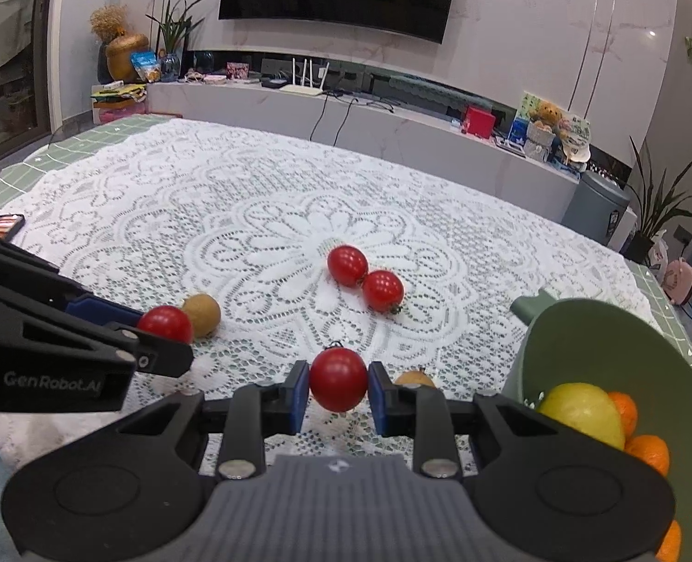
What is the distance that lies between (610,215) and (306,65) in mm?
1602

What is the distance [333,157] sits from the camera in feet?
1.676

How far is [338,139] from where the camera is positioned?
5.017 ft

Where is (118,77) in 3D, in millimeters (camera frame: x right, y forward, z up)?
(-1460, 1587, 1328)

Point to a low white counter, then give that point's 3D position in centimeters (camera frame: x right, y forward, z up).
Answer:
[391,129], at (20.3, 144.2, 67.9)

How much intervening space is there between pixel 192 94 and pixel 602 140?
7.263 ft

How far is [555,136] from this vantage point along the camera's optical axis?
1370 millimetres

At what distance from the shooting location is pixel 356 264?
26.7cm

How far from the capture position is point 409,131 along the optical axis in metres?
1.425

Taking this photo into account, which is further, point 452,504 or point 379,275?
point 379,275

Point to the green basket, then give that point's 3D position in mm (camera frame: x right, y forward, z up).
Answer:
(589,341), at (160, 184, -38)

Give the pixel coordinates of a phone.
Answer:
(3, 220)

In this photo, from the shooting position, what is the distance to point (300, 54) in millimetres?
1559

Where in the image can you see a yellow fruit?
(582, 413)

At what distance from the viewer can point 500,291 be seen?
12.24 inches

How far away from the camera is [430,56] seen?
1.400 m

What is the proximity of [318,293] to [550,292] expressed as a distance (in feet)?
0.826

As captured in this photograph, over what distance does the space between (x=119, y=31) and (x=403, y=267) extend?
2.644 meters

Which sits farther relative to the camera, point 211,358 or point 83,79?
point 83,79

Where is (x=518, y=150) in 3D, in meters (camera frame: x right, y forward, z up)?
(0.792, 1.374, 0.601)

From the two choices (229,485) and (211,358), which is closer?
(229,485)
